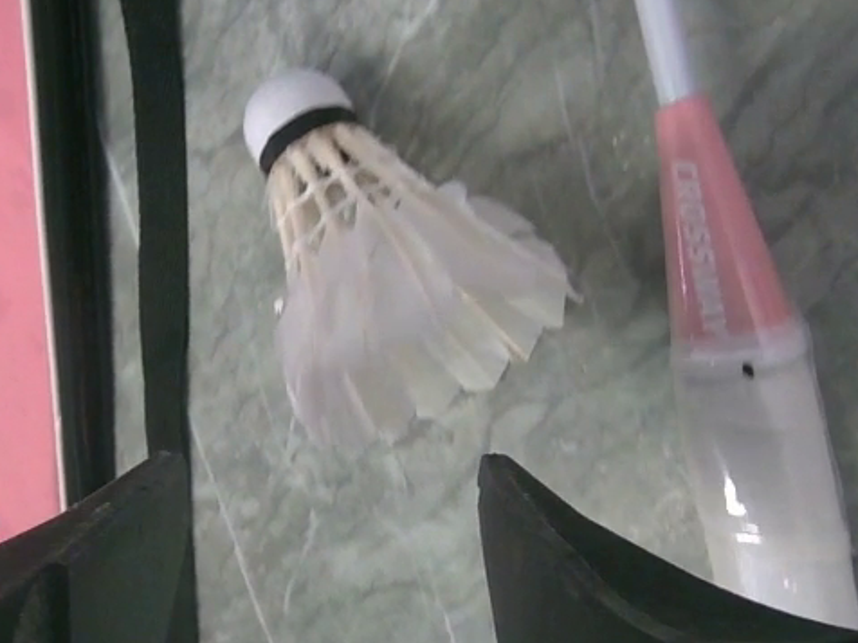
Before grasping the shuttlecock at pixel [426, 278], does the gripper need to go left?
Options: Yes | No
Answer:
No
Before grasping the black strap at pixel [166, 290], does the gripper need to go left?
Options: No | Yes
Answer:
Yes
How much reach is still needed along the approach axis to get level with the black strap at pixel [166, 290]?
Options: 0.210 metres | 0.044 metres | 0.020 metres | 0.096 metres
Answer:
0.096 metres
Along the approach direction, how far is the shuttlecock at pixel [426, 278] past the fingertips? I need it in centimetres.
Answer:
2.3 centimetres
